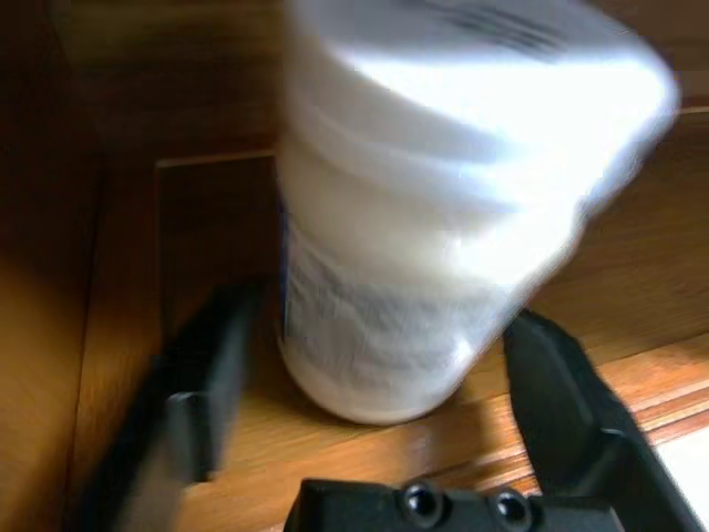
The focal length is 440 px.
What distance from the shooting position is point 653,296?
0.157 metres

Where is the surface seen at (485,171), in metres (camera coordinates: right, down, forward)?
(0.017, -0.012, 0.056)

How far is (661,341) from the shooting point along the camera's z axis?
5.70 inches

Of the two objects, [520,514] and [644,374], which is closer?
[520,514]

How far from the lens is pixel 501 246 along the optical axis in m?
0.063

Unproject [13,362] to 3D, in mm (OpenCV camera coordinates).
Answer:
(-69, 19, 87)

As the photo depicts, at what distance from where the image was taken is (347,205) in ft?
0.202

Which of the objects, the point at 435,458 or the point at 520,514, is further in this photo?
the point at 435,458

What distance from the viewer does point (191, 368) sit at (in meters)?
0.074

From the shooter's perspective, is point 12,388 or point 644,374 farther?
point 644,374

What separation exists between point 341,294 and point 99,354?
7.9 centimetres

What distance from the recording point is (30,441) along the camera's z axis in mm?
88

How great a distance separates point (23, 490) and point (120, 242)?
0.081 meters

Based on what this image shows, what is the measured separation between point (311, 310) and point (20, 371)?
63mm

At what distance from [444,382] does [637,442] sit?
3.8 cm

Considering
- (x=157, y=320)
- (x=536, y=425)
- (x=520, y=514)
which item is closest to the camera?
(x=520, y=514)

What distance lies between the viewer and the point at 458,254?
0.204 ft

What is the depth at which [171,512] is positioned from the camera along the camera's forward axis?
0.072 metres

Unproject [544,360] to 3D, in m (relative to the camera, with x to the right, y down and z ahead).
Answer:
(0.039, 0.019, 0.090)

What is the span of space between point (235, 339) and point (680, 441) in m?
0.129

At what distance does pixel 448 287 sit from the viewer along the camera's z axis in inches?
2.60

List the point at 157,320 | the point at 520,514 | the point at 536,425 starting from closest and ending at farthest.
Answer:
the point at 520,514, the point at 536,425, the point at 157,320

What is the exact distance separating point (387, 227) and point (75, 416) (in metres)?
0.097
